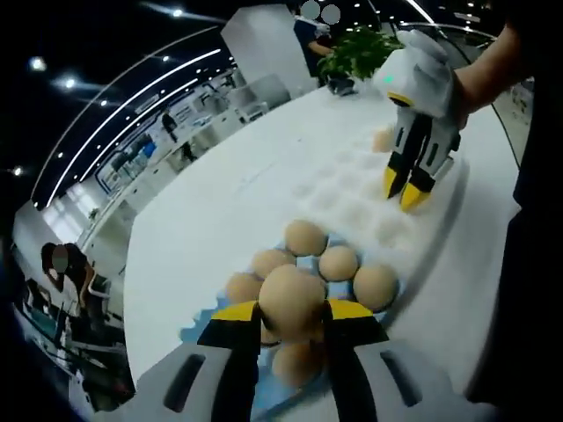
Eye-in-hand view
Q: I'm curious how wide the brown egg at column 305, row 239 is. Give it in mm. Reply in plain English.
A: From the image, the width of the brown egg at column 305, row 239 is estimated at 46 mm.
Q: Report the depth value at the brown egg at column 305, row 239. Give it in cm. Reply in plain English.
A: The estimated depth of the brown egg at column 305, row 239 from the camera is 19.7 cm.
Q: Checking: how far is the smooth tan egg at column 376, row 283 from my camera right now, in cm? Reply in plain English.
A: The smooth tan egg at column 376, row 283 appears at a camera distance of 13.6 cm.
